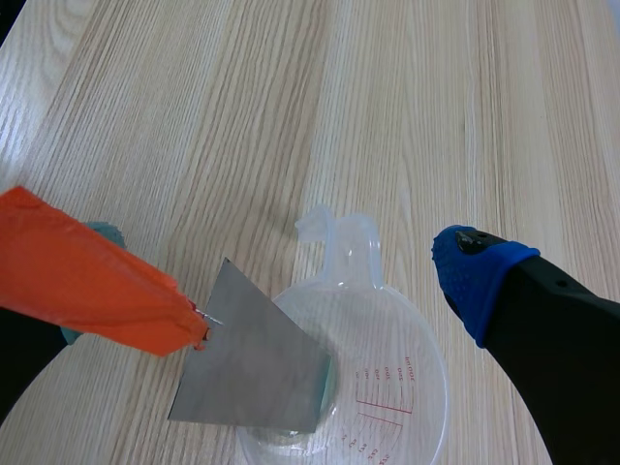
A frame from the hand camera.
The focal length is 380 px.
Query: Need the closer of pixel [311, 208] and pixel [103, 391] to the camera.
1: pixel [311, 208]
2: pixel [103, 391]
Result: 2
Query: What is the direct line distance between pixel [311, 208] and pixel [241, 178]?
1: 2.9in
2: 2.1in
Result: 2
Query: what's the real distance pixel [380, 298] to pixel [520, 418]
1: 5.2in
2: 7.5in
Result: 2
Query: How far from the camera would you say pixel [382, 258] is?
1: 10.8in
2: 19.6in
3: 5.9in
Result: 1
